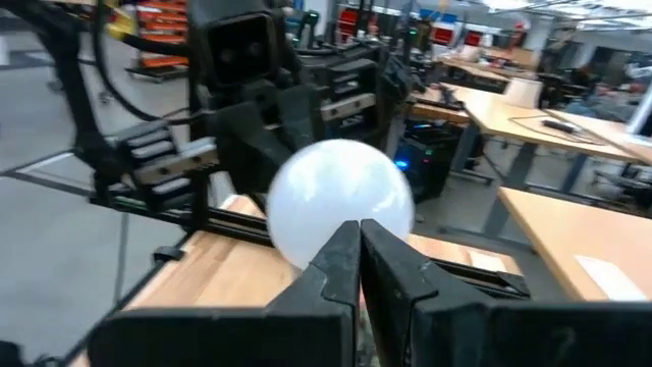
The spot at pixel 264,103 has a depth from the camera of 7.9 inches.
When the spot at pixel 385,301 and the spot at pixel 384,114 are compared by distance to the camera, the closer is the spot at pixel 385,301.
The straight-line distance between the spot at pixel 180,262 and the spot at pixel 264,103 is 21.1 inches.
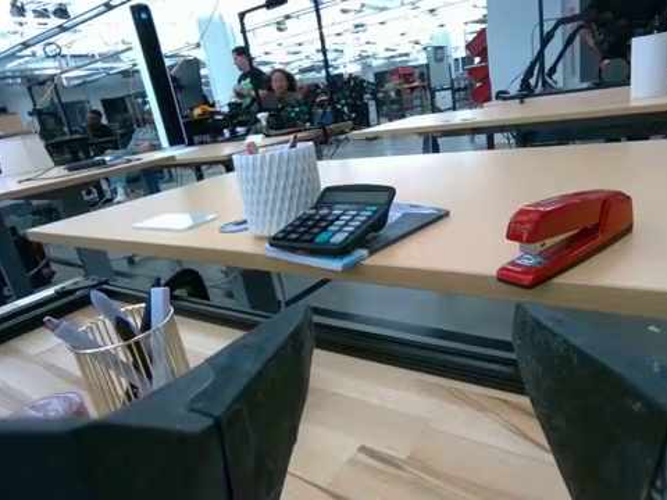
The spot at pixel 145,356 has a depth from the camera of 14.2 inches.
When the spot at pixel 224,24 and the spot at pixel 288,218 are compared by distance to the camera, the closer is the spot at pixel 288,218.
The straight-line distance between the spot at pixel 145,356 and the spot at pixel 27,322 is 17.0 inches.
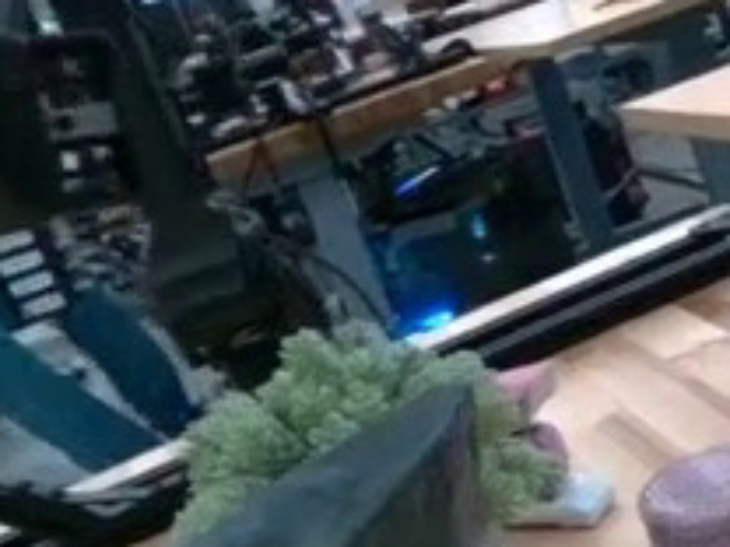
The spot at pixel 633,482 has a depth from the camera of 21.6 inches.
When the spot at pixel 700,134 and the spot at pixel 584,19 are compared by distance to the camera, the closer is the spot at pixel 700,134.
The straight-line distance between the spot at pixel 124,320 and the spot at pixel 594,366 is 69.1 inches.
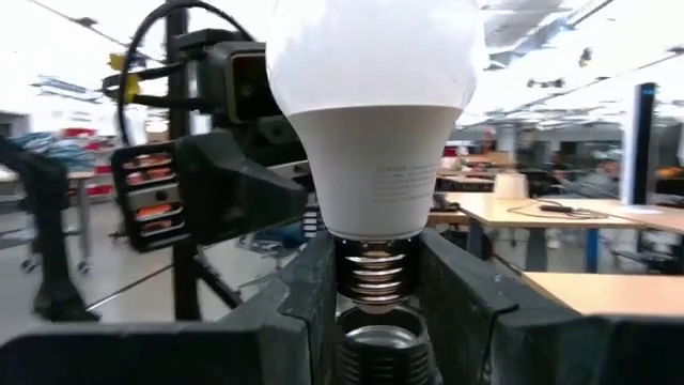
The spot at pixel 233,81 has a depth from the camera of 8.0 inches.
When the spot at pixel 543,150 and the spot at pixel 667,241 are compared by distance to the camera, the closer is the spot at pixel 667,241.
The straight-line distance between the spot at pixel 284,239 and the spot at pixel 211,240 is 88.6 inches.
